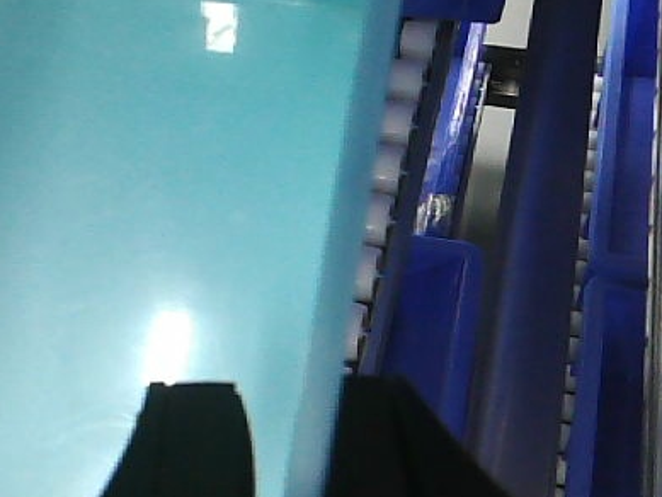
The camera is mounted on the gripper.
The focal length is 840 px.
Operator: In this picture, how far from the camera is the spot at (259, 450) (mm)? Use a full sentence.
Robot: In camera coordinates, the spot at (259, 450) has a depth of 224mm.
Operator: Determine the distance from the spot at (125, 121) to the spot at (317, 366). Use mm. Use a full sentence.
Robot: The spot at (317, 366) lies at a distance from the spot at (125, 121) of about 131mm.
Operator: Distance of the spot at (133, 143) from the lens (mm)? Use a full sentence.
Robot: The picture puts the spot at (133, 143) at a depth of 209mm.
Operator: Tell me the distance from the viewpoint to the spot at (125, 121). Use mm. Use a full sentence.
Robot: The spot at (125, 121) lies at roughly 212mm from the camera.
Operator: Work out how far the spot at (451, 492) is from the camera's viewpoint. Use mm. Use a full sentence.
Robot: The camera is separated from the spot at (451, 492) by 88mm.
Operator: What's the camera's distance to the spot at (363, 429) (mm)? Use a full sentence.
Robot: The z-distance from the camera to the spot at (363, 429) is 102mm.
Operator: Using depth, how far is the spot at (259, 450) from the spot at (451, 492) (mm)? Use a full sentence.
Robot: distance from the spot at (259, 450) to the spot at (451, 492) is roughly 141mm
